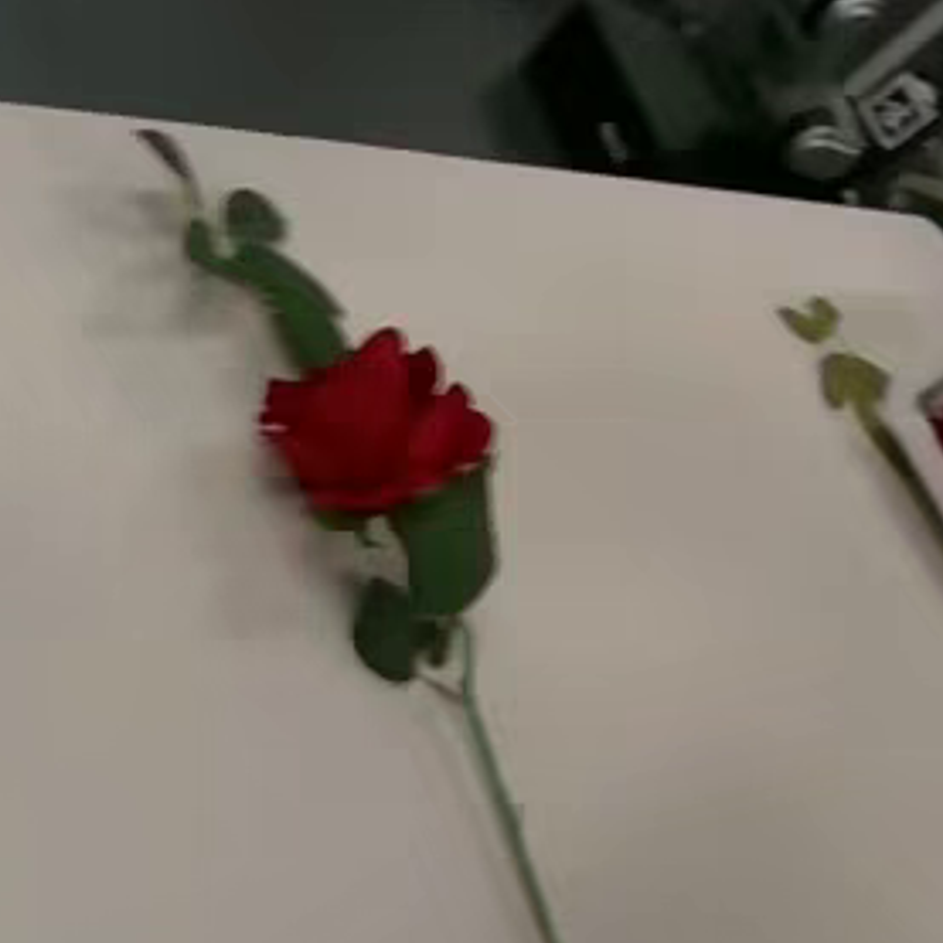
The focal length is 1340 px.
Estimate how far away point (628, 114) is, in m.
2.404
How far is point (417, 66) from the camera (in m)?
2.299
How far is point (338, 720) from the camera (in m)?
0.515
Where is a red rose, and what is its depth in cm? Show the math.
Pixel: (382, 423)
Edges: (289, 465), (462, 384)
Span in the image = √((462 - 289)² + (465 - 384)²) = 191 px
Actual span ≈ 7.5 cm
Depth = focal length × actual span / span in the image = 1340 × 7.5 / 191 = 52.6 cm
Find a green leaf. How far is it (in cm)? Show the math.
Pixel: (451, 546)
Edges: (437, 490), (469, 601)
Span in the image = √((469 - 437)² + (601 - 490)²) = 116 px
Actual span ≈ 4.6 cm
Depth = focal length × actual span / span in the image = 1340 × 4.6 / 116 = 53.1 cm
